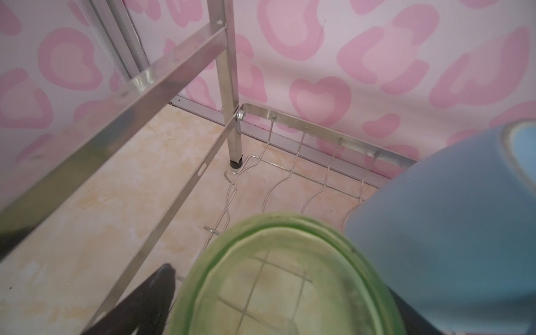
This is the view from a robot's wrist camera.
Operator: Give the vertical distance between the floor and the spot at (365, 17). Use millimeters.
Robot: 141mm
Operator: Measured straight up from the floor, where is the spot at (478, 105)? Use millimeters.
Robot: 102mm
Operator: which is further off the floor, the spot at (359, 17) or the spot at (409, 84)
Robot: the spot at (359, 17)
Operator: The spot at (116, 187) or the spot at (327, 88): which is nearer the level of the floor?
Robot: the spot at (116, 187)
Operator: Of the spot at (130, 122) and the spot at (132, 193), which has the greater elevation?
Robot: the spot at (130, 122)
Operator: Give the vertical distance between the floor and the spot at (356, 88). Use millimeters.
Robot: 84mm
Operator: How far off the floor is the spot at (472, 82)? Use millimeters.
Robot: 117mm
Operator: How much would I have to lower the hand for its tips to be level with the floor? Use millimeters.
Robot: 98mm
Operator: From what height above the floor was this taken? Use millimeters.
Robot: 205mm
